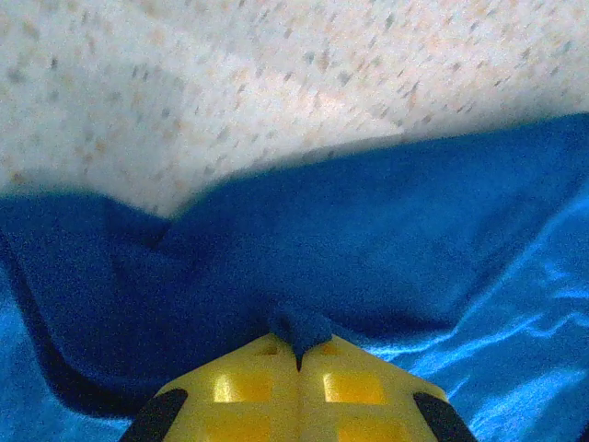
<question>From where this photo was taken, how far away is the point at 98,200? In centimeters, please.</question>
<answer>~10 cm</answer>
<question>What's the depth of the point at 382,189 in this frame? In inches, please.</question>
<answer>~5 in</answer>
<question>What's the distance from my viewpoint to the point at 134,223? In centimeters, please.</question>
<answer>~11 cm</answer>
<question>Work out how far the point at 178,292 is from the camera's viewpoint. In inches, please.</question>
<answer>~4 in</answer>
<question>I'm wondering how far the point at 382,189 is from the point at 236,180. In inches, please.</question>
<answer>~2 in</answer>
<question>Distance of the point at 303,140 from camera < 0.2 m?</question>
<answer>Yes</answer>
